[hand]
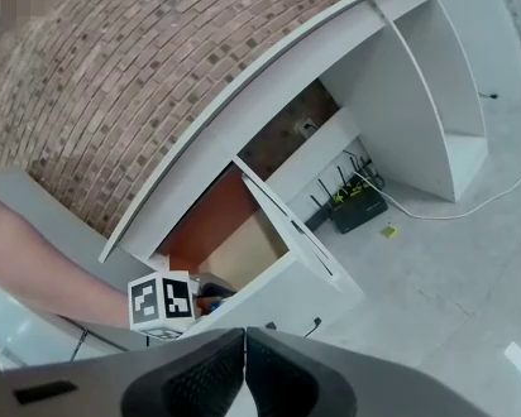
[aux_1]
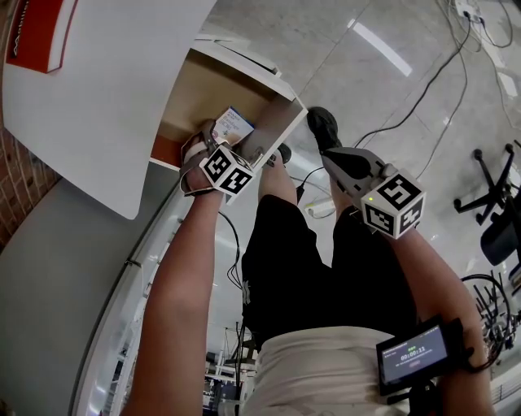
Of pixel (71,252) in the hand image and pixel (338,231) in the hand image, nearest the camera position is pixel (71,252) in the hand image.
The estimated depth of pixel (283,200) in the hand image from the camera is 34 in.
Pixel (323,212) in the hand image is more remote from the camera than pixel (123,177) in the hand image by 9 in.
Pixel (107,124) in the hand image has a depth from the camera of 28 in.
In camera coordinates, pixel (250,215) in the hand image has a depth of 19 in.
